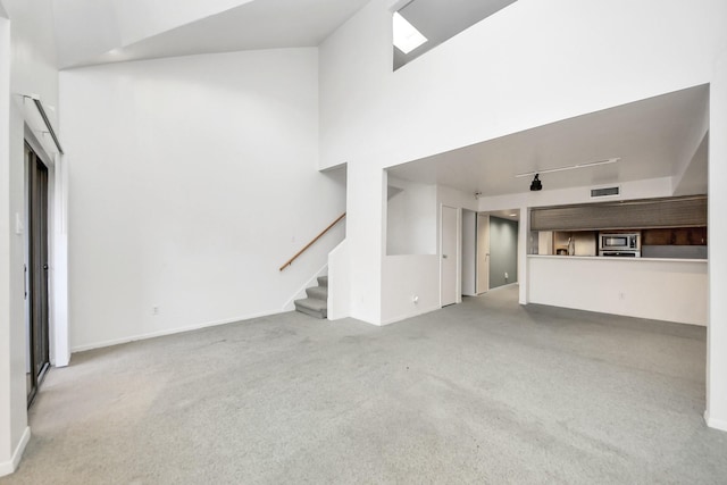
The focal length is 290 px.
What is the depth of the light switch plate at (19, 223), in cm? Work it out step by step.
Endpoints: (19, 212), (19, 234)
Real size ≈ 13.1 cm
Apparent size = 234 - 212 = 22 px
Depth = focal length · real size / apparent size = 290 · 13.1 / 22 = 172.7 cm
